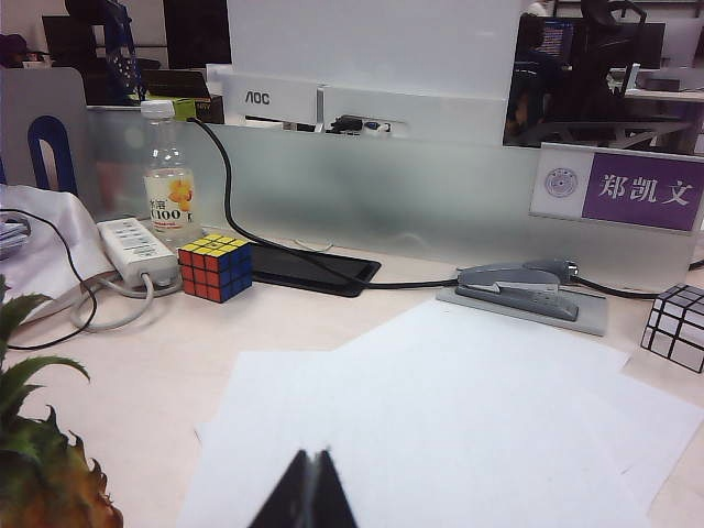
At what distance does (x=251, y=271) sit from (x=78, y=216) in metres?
0.242

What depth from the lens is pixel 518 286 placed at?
56.8 cm

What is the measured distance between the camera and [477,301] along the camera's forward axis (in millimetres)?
585

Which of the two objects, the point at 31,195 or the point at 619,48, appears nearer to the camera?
the point at 31,195

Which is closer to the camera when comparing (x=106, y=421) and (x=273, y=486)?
(x=273, y=486)

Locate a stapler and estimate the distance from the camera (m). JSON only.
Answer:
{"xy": [517, 288], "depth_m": 0.571}

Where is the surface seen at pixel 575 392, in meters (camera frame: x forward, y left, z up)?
(0.440, -0.190, -0.114)

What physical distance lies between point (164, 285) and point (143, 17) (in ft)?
16.754

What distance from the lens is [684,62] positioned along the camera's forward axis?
3731 millimetres

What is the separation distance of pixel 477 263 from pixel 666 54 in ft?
13.297

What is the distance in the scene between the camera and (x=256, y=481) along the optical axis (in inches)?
13.54

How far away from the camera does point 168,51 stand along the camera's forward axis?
171.64 inches

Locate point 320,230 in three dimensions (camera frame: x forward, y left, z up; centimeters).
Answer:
(75.7, 5.7, 4.8)

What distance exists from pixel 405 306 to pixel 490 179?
203 millimetres

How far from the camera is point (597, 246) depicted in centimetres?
62.5

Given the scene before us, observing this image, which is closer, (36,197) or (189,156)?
(36,197)

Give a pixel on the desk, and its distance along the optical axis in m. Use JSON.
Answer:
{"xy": [155, 364], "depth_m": 0.468}

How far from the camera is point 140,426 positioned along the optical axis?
393 millimetres

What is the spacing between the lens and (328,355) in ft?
1.589
